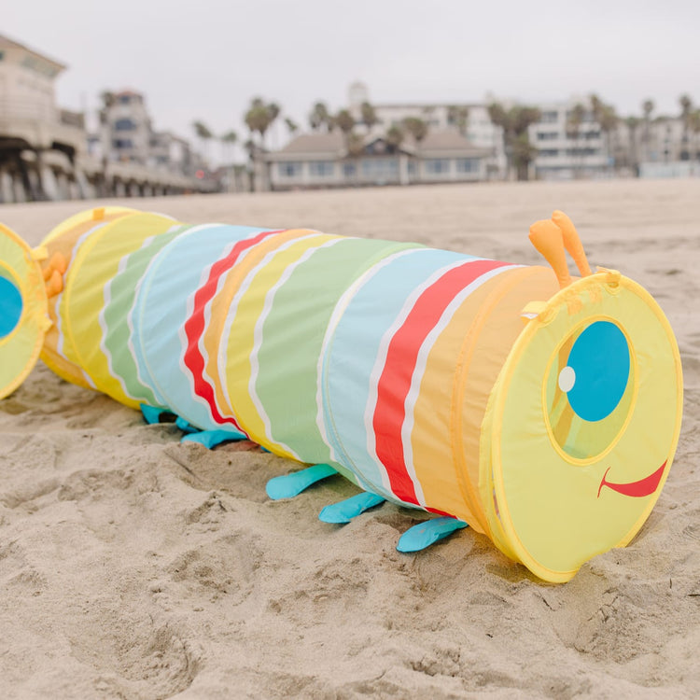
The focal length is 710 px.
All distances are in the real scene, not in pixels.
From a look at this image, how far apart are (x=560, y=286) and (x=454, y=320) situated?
295 millimetres

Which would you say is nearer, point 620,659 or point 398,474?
point 620,659

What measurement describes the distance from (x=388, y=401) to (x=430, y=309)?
293 mm

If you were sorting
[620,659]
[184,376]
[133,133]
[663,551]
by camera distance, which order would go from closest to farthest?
[620,659] < [663,551] < [184,376] < [133,133]

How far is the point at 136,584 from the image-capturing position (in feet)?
6.52

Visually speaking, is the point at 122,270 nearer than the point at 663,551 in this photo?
No

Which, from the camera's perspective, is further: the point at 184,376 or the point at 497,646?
the point at 184,376

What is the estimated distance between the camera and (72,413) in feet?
11.7

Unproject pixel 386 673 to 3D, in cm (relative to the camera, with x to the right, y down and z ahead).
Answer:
(8, 72, 158)

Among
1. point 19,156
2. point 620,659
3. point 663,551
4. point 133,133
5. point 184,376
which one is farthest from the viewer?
point 133,133

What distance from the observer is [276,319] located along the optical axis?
8.30ft

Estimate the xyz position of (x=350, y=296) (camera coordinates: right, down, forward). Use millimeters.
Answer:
(2, -174, 2316)

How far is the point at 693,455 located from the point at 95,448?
2.36 metres

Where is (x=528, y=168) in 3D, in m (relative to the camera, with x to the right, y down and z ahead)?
(16.68, -16.94, 66.56)

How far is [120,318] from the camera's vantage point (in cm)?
327

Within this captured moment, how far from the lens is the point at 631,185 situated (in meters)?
20.9

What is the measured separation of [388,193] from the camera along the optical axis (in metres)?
21.2

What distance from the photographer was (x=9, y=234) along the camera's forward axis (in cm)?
352

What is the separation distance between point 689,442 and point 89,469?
2284 millimetres

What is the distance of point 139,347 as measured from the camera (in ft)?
10.3

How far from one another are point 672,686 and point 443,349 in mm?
936

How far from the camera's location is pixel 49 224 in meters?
11.4

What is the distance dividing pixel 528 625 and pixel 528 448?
431 mm
